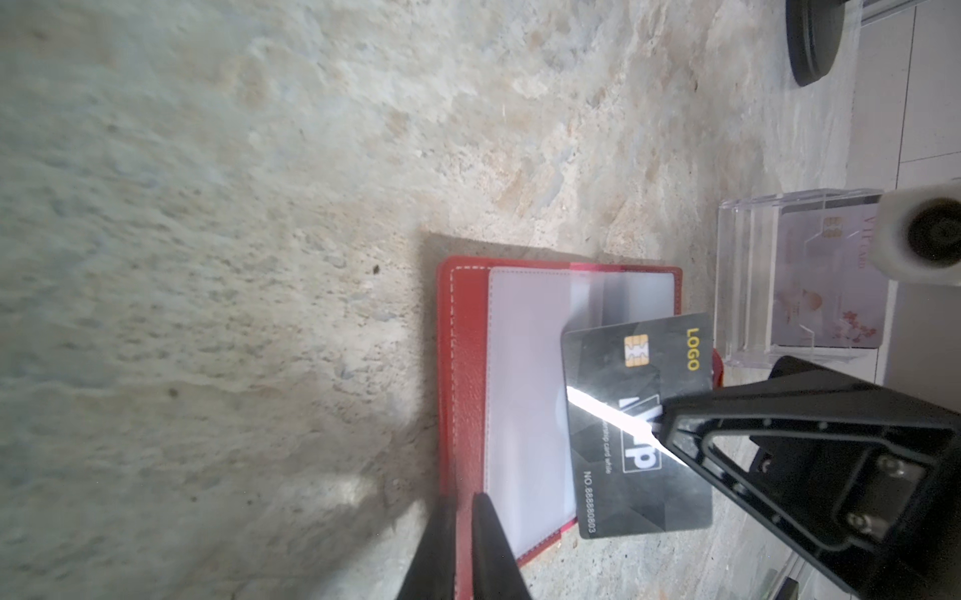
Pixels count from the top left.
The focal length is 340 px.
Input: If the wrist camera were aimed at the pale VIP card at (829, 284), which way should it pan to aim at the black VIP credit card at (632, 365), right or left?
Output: left
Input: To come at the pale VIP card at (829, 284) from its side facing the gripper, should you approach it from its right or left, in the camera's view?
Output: left
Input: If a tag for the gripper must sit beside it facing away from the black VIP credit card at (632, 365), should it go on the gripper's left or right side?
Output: left
